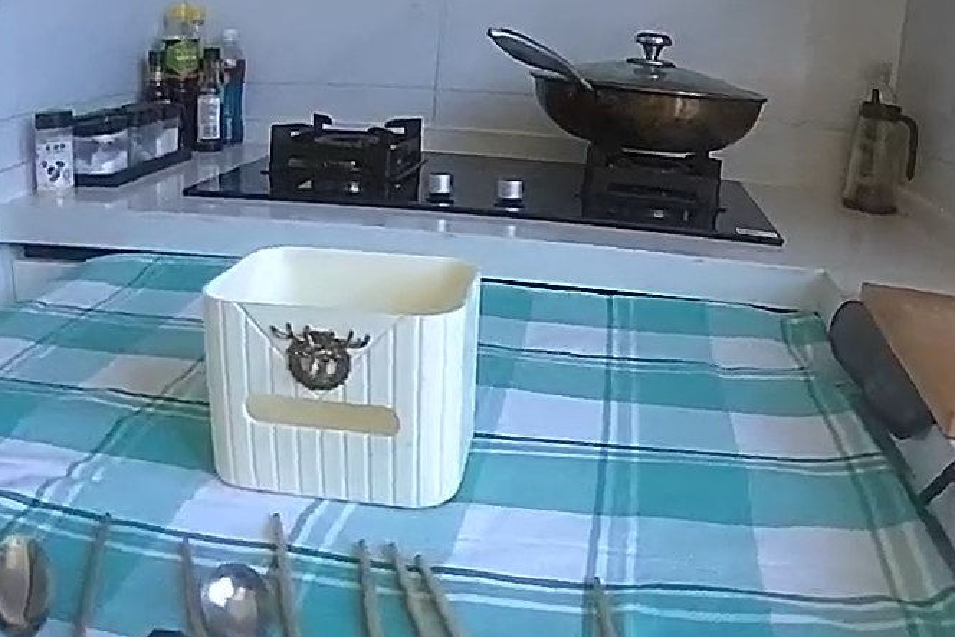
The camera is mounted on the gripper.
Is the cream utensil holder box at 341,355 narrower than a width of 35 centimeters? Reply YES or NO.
YES.
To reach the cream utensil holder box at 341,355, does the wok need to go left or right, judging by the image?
Left.
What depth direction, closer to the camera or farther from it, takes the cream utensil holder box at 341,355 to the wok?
Farther.
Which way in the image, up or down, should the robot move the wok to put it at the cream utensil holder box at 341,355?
Down.
